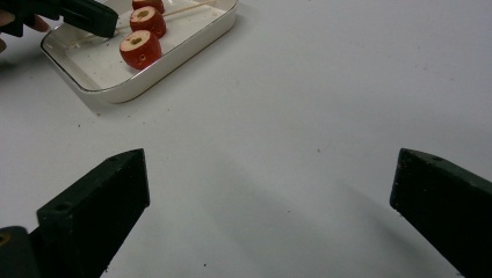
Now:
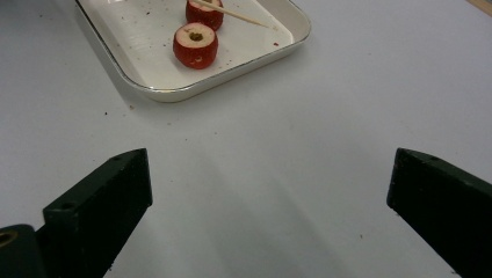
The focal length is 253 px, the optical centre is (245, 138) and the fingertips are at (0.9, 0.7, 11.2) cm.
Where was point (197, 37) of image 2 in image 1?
[137, 41]
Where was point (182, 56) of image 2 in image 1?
[129, 60]
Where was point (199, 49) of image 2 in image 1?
[138, 48]
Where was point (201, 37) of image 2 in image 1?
[140, 40]
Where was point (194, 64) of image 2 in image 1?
[142, 64]
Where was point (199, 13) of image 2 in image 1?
[139, 25]
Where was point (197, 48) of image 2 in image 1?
[137, 48]
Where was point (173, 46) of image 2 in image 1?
[122, 57]
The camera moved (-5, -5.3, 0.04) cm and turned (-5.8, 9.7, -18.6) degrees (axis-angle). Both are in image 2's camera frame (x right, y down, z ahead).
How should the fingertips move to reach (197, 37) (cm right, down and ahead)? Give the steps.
Same point in image 1: (137, 41)
Lens distortion: small
With the camera's turn undone = (137, 41) rotated by (5.8, -9.7, 18.6) degrees = (123, -41)
Disparity in y = -41 - 37 = -78 px
Pixels from centre = -41 - 138 = -179 px
Depth = (focal length * move down - pixels from centre * move ahead) / disparity = (253 * (-5.3) - (-179) * 0.04) / (-78) = (-1340.9 - (-7.16)) / (-78) = -1333.74 / (-78) = 17.1 cm
Right of the camera = (x - centre x) * depth / focal length = (197 - 245) * 17.1 / 253 = -3.2 cm
Down from the camera = (y - centre y) * depth / focal length = (37 - 138) * 17.1 / 253 = -6.8 cm
Offset = (right, down, depth) - fingertips = (-3.2, -6.8, 17.1) - (0.9, 0.7, 11.2) = (-4.1, -7.5, 5.9) cm
Would closing now pinch that exact spot? no
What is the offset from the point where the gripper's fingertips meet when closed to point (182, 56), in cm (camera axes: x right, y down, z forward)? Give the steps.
Same point in image 1: (129, 60)
Lens distortion: small
With the camera's turn undone = (129, 60) rotated by (5.8, -9.7, 18.6) degrees = (107, -23)
Disparity in y = -23 - 56 = -79 px
Pixels from centre = -23 - 138 = -161 px
Depth = (focal length * move down - pixels from centre * move ahead) / disparity = (253 * (-5.3) - (-161) * 0.04) / (-79) = (-1340.9 - (-6.44)) / (-79) = -1334.46 / (-79) = 16.9 cm
Right of the camera = (x - centre x) * depth / focal length = (182 - 245) * 16.9 / 253 = -4.2 cm
Down from the camera = (y - centre y) * depth / focal length = (56 - 138) * 16.9 / 253 = -5.5 cm
Offset = (right, down, depth) - fingertips = (-4.2, -5.5, 16.9) - (0.9, 0.7, 11.2) = (-5.1, -6.2, 5.7) cm
Would closing now pinch that exact spot? no
